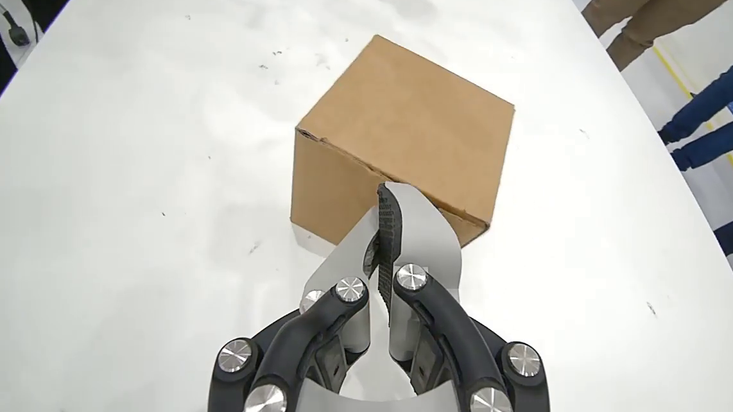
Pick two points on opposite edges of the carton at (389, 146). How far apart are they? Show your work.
Actual size ≈ 9.4 cm
Edges: (295, 127), (502, 170)
Size in pixels = sqrt((502 - 295)^2 + (170 - 127)^2) = 211 px
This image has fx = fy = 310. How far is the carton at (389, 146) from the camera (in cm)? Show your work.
Distance = focal length * actual size / size in pixels = 310 * 9.4 / 211 = 13.8 cm
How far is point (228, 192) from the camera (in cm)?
18.1
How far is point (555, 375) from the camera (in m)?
0.181
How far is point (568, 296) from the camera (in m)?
0.211
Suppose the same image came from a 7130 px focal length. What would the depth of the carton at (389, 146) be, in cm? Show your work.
Distance = focal length * actual size / size in pixels = 7130 * 9.4 / 211 = 317.6 cm
